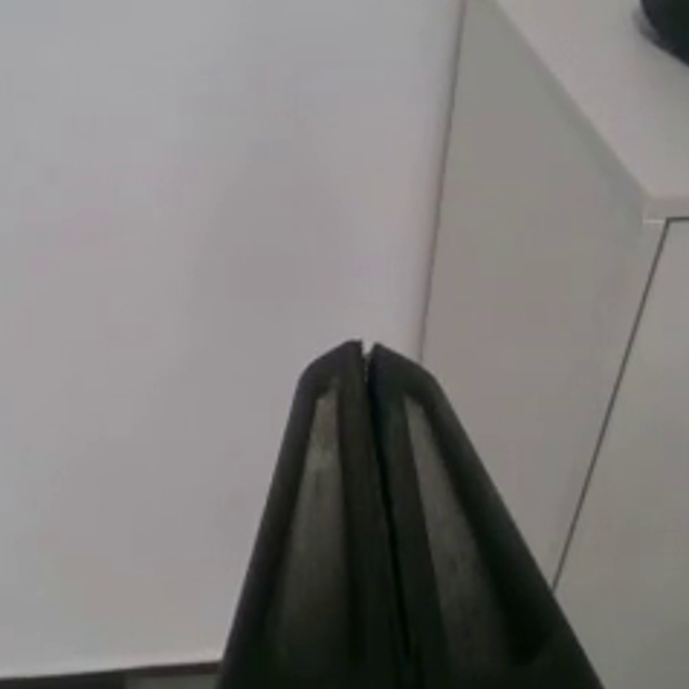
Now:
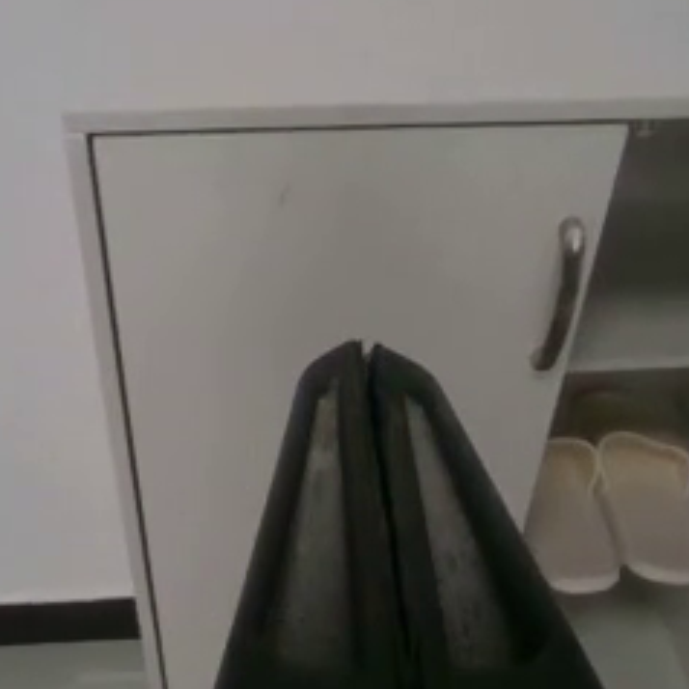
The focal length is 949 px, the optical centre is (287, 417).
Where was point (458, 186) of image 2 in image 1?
out of view
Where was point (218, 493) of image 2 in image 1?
[644, 588]
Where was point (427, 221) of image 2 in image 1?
out of view
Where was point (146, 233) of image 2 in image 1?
out of view
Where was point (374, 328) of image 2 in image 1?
out of view
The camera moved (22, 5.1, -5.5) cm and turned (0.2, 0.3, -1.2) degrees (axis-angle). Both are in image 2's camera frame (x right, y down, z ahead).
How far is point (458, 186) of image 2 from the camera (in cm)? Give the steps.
Match in image 1: out of view, so can't triangulate
Estimated depth ≈ 43.0 cm
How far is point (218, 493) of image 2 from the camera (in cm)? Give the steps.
Match in image 1: (644, 588)
Lens distortion: small
Without the rotation = (644, 588) rotated by (-0.2, -0.3, 1.2) degrees = (635, 598)
Shift in x = 635 - 218 = 417 px
Pixels from centre = 635 - 287 = 348 px
Depth = (focal length * move right - pixels from centre * move ahead) / shift = (949 * 22 - 348 * (-5.5)) / 417 = (20878 - (-1914)) / 417 = 22792 / 417 = 54.7 cm
